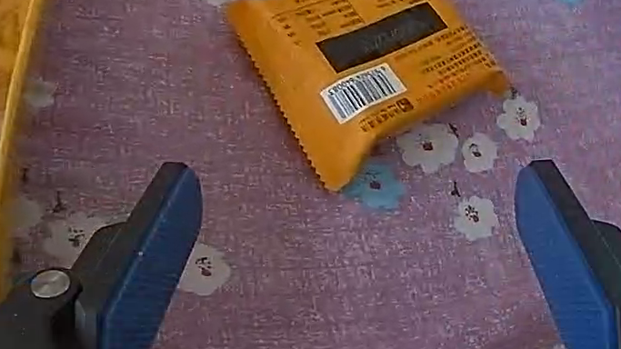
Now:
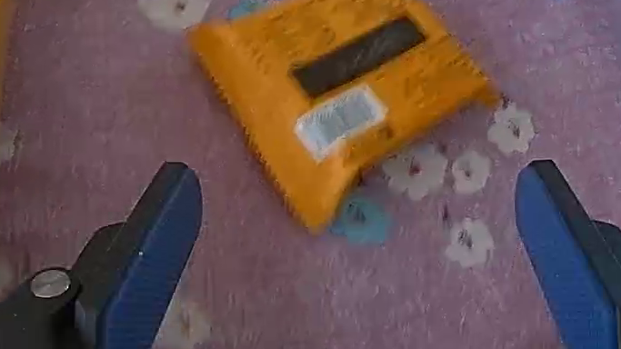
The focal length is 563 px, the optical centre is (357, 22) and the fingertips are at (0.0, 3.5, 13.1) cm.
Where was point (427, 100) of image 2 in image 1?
[443, 82]
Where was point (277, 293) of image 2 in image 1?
[295, 247]
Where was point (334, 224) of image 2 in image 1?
[351, 187]
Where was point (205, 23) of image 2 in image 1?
[241, 0]
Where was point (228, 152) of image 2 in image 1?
[257, 115]
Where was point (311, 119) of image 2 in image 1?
[335, 90]
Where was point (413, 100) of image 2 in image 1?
[429, 81]
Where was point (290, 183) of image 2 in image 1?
[313, 146]
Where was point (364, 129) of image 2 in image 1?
[383, 103]
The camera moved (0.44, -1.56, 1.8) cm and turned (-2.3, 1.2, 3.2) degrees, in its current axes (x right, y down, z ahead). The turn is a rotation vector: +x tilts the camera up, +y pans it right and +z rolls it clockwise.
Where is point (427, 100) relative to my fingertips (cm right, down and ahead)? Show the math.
Match in image 1: (443, 82)
Lens distortion: small
With the camera's turn undone = (443, 82) rotated by (2.3, -1.2, -3.2) degrees = (433, 55)
Disparity in y = 55 - 100 = -45 px
Pixels from centre = 55 - 22 = 33 px
Depth = (focal length * move down - pixels from centre * move ahead) / disparity = (563 * (-1.56) - 33 * 1.8) / (-45) = (-878.28 - 59.4) / (-45) = -937.68 / (-45) = 20.8 cm
Right of the camera = (x - centre x) * depth / focal length = (427 - 357) * 20.8 / 563 = 2.6 cm
Down from the camera = (y - centre y) * depth / focal length = (100 - 22) * 20.8 / 563 = 2.9 cm
From the fingertips = (right, down, depth) - fingertips = (2.6, 2.9, 20.8) - (0.0, 3.5, 13.1) = (2.6, -0.6, 7.7) cm
Between the fingers? no
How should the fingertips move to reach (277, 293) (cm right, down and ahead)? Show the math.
Match in image 1: (295, 247)
Lens distortion: too large to triangulate
Estimated depth: about 15.9 cm
Right of the camera: about -2.5 cm
Down from the camera: about 8.4 cm
From the fingertips = (right, down, depth) - fingertips = (-2.5, 8.4, 15.9) - (0.0, 3.5, 13.1) = (-2.5, 4.9, 2.8) cm
Between the fingers? no
